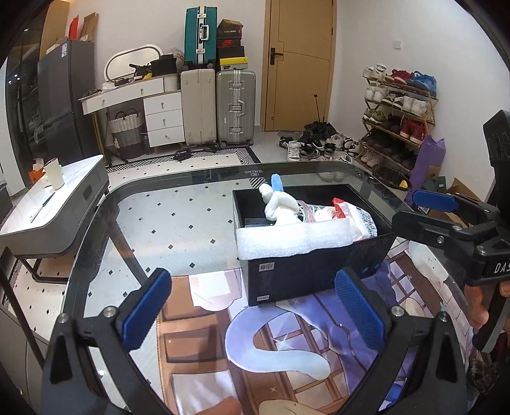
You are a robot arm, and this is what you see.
Q1. Is the white foam block at x=284, y=241 under 1 centimeter wide? Answer in JSON.
A1. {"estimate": false}

Q2. On screen, is the black box at x=271, y=280 positioned down or up compared with the white plush toy? Answer in JSON.
A2. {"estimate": "down"}

Q3. To get the blue ear onto the black box at x=271, y=280, is the required image direction down or up? Answer in JSON.
A3. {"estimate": "down"}

Q4. Does the white foam block at x=284, y=241 have to move farther from or closer to the camera to get to the white plush toy? Answer in JSON.
A4. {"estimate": "farther"}

